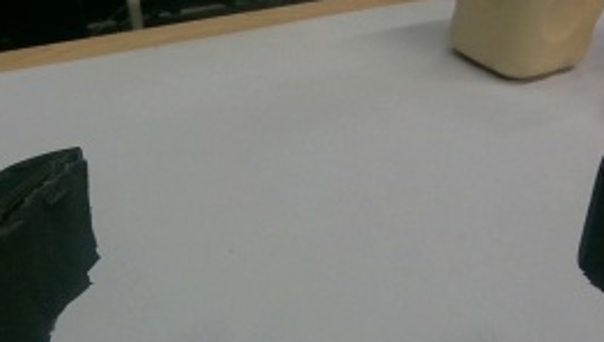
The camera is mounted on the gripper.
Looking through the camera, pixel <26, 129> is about 0.303 meters away.
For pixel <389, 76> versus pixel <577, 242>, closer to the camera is pixel <577, 242>.
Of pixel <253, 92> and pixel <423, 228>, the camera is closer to pixel <423, 228>.
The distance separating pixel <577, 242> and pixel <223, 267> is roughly 0.163 meters.
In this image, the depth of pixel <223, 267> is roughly 0.218 meters.
